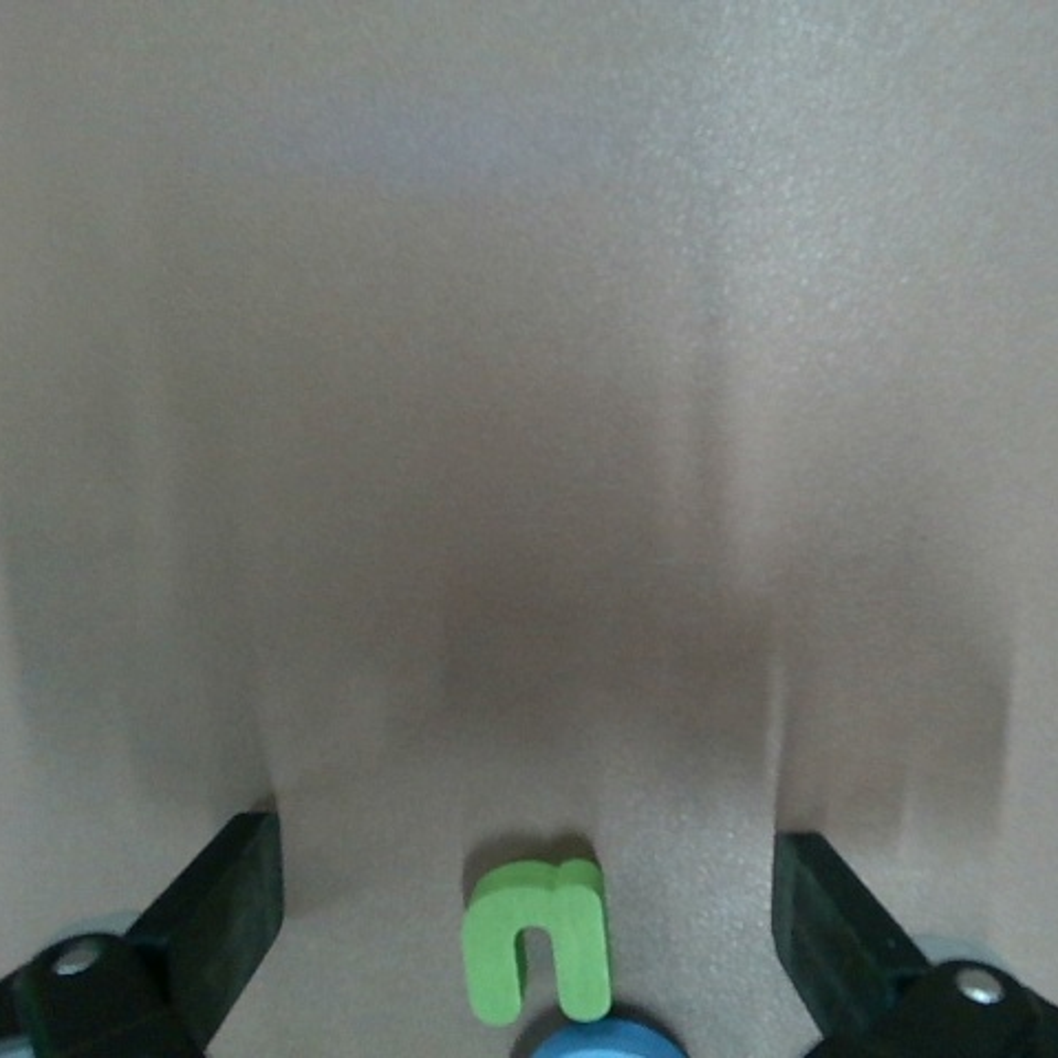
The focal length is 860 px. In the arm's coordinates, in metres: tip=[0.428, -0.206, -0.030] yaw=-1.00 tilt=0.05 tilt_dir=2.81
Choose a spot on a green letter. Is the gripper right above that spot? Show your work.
Green letter: at (580, 944)
Going straight down, the gripper lands at: (539, 861)
Offset right in the image ~ 0.009 m
Offset up in the image ~ 0.000 m
Image right, in the arm's axes = (cos(yaw), sin(yaw)) = (cos(-1.00), sin(-1.00)) = (0.540, -0.841)
Image up, in the arm's axes = (-sin(yaw), cos(yaw)) = (0.841, 0.540)
Move = offset right * image right + offset up * image up = 0.009 * (0.540, -0.841) + 0.000 * (0.841, 0.540) = (0.005, -0.008) m
Target = tip + move = (0.428, -0.206) + (0.005, -0.008) = (0.433, -0.214) m
Distance to move = sqrt(0.005**2 + (-0.008)**2) = 0.009 m
Lined up (within 0.02 m)? 0.009 < 0.02, so yes
